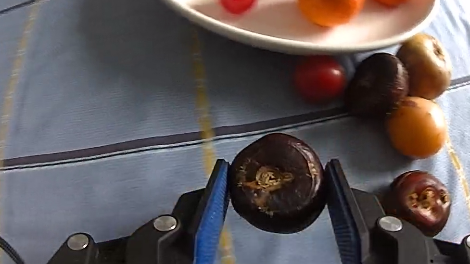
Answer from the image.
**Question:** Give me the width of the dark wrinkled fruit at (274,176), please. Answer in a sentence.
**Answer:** I'd say 35 mm.

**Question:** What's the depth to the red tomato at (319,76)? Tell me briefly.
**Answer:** 169 mm.

